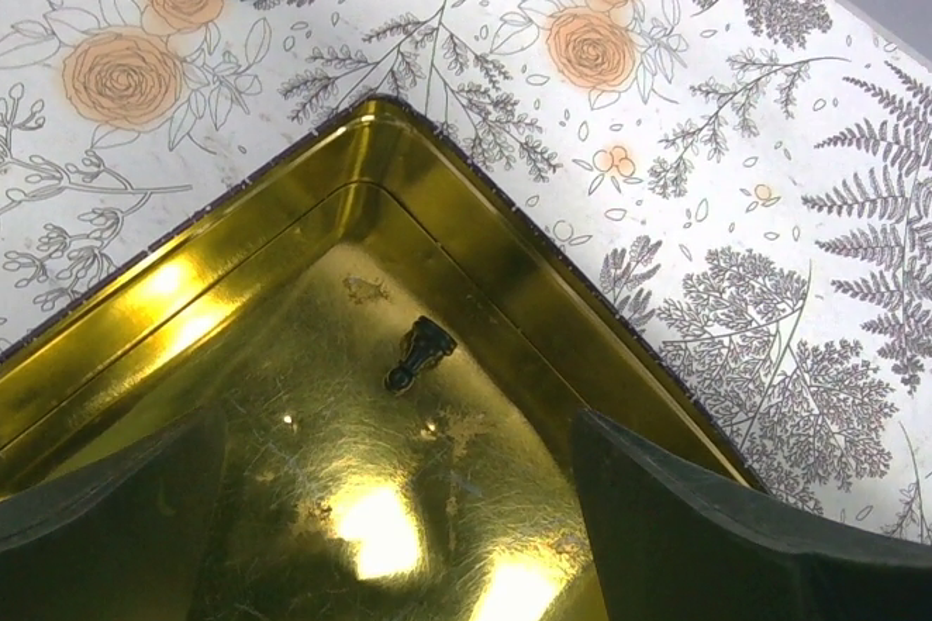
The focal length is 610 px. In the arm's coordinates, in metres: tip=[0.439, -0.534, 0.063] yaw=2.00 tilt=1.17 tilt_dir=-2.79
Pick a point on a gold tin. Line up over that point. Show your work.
Gold tin: at (399, 563)
Where the gripper would land: (375, 443)
Gap right in the image ≈ 0.008 m
Gap up in the image ≈ -0.036 m
Image right, in the arm's axes = (cos(yaw), sin(yaw)) = (cos(2.00), sin(2.00)) = (-0.416, 0.909)
Image up, in the arm's axes = (-sin(yaw), cos(yaw)) = (-0.909, -0.416)
Move = gap right * image right + gap up * image up = 0.008 * (-0.416, 0.909) + (-0.036) * (-0.909, -0.416) = (0.029, 0.022) m
New position = tip + move = (0.439, -0.534) + (0.029, 0.022) = (0.468, -0.512) m
Length of the move = sqrt(0.029^2 + 0.022^2) = 0.036 m
Lined up before the move (within 0.02 m)? 0.036 >= 0.02, so no
